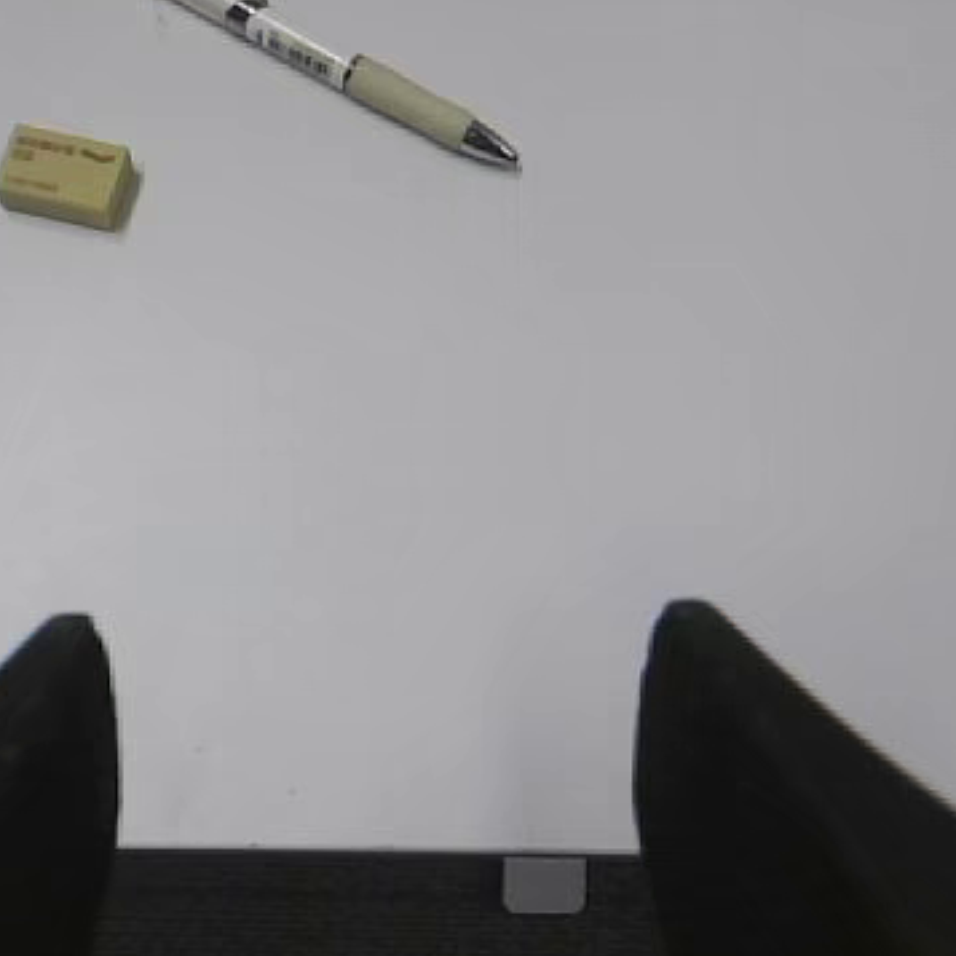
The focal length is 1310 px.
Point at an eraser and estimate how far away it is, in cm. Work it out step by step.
Position in the image: (57, 175)
Edges: (1, 163), (130, 191)
Size in the image = sqrt((130 - 1)^2 + (191 - 163)^2) = 132 px
Physical size ≈ 3.4 cm
Depth = focal length * physical size / size in the image = 1310 * 3.4 / 132 = 33.7 cm
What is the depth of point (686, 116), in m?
0.381
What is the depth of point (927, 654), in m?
0.325
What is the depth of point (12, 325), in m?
0.348
